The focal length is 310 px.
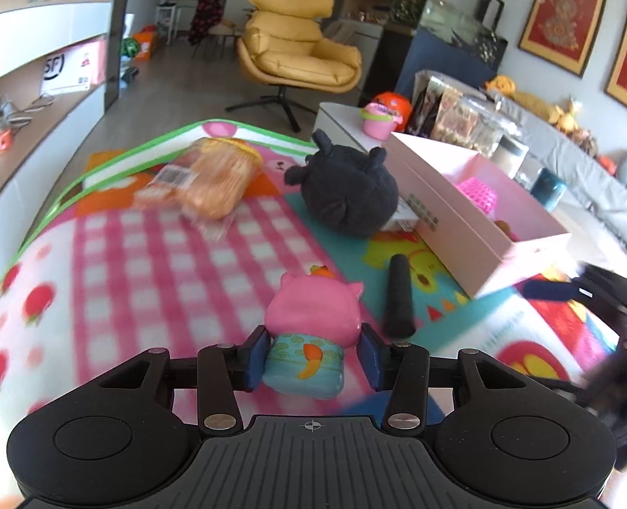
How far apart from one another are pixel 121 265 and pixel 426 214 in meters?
0.273

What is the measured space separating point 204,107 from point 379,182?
79.95 inches

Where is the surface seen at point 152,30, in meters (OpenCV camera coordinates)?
(-2.224, -3.113, 3.053)

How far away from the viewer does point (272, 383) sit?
11.7cm

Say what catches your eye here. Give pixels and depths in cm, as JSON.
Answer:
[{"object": "play mat", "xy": [152, 264], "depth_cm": 18.9}, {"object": "bagged bread loaf", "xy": [215, 181], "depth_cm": 22.6}, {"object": "yellow chair", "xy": [298, 56], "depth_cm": 154.9}, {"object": "pink pig toy", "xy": [314, 310], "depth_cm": 13.4}, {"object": "black cylinder", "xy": [400, 297], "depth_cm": 21.4}, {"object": "black plush", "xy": [348, 189], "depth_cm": 23.8}]

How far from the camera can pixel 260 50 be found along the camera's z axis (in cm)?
140.7

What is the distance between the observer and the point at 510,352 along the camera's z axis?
0.725ft

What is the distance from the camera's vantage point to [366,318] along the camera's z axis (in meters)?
0.213

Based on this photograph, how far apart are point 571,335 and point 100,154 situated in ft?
1.934

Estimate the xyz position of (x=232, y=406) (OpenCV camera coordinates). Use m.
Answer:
(-0.019, 0.036, 0.066)

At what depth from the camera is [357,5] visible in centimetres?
356.2

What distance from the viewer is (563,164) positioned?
58.99 inches

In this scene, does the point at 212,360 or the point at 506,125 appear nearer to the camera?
the point at 212,360

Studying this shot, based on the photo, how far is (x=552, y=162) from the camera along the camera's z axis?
1.568 metres

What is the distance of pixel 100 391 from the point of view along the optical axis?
0.201 feet

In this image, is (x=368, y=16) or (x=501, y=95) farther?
(x=368, y=16)

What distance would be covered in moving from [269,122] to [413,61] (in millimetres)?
1120

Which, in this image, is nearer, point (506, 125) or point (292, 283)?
point (292, 283)
